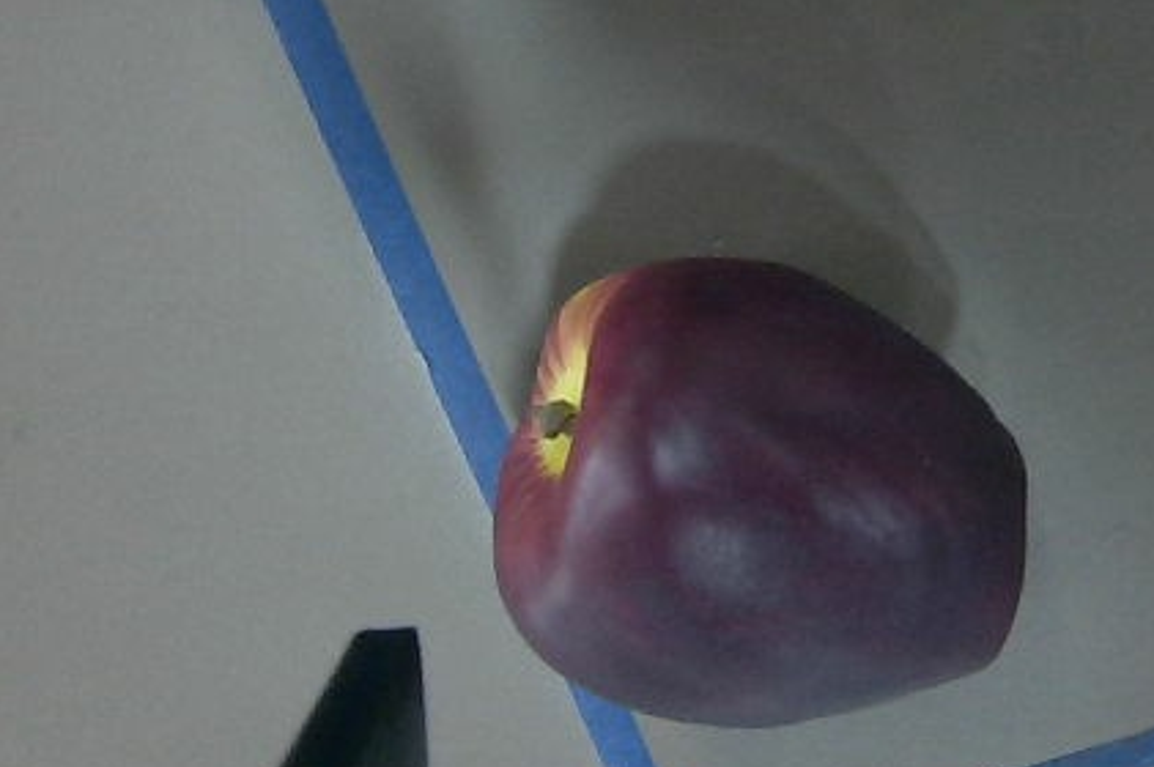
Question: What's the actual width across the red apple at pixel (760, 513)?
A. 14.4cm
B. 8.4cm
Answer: B.

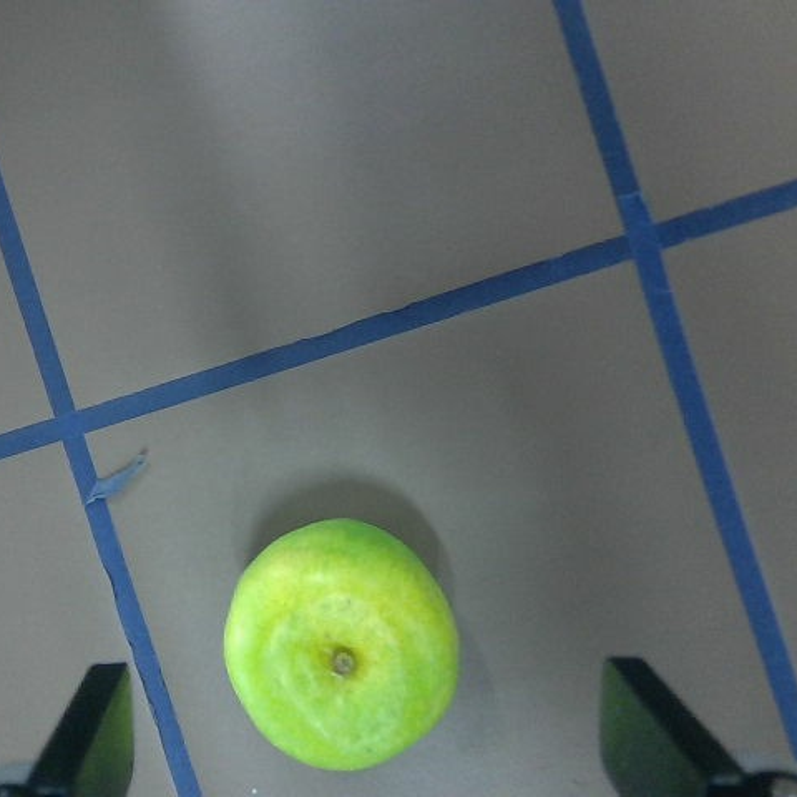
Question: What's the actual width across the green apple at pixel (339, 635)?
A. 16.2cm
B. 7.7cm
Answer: B.

